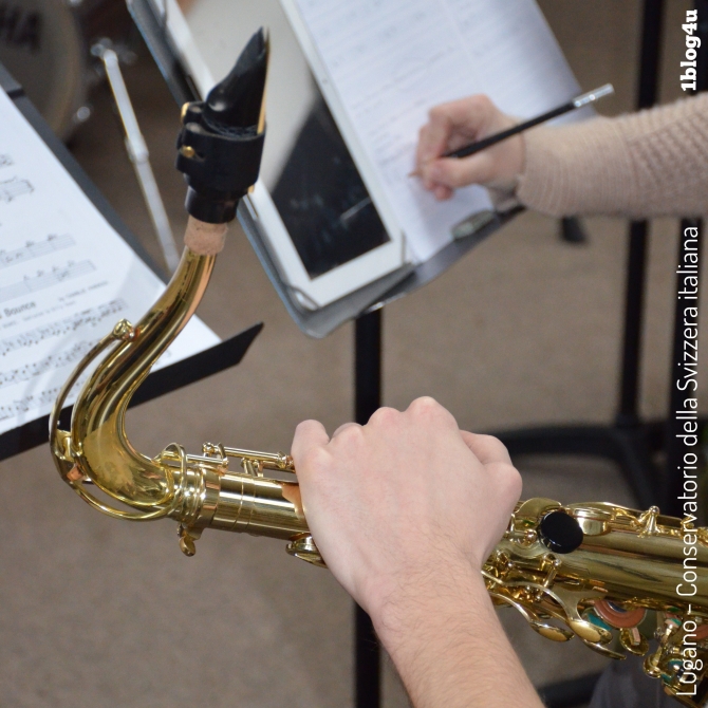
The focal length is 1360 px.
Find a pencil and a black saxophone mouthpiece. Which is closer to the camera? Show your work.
Pencil: pixel (528, 124), depth ≈ 96.5 cm
Black saxophone mouthpiece: pixel (225, 137), depth ≈ 65.1 cm
Depths: 65.1 < 96.5
Closer: black saxophone mouthpiece
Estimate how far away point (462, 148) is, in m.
0.970
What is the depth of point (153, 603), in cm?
124.1
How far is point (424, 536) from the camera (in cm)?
71.5
